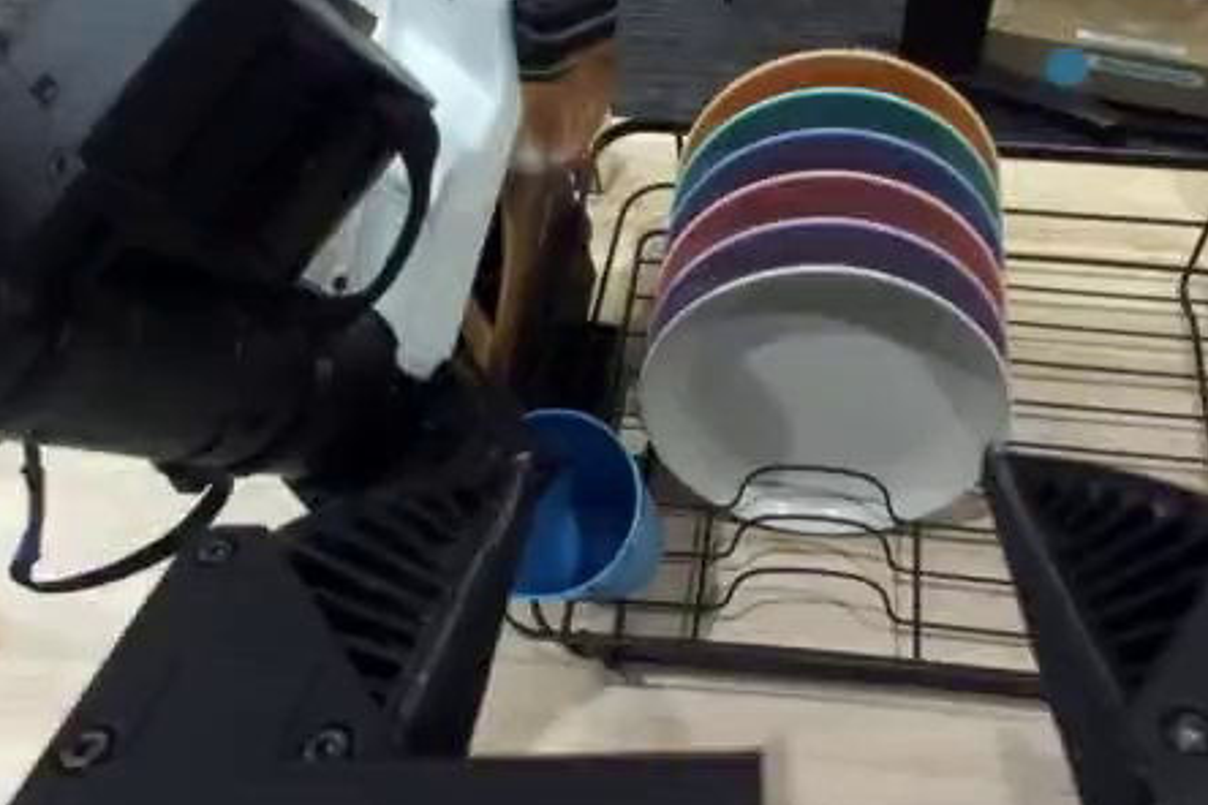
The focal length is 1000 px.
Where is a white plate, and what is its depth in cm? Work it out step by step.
Pixel: (833, 384)
Edge pixels: (640, 399), (1008, 399)
Span in pixels = 1008 - 640 = 368 px
Real span ≈ 17.2 cm
Depth = focal length × real span / span in pixels = 1000 × 17.2 / 368 = 46.7 cm
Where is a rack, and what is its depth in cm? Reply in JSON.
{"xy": [1144, 398], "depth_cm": 58.2}
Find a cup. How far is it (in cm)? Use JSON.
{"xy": [578, 507], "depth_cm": 45.6}
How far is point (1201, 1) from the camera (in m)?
1.485
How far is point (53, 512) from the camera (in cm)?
54.4
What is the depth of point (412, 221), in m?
0.259
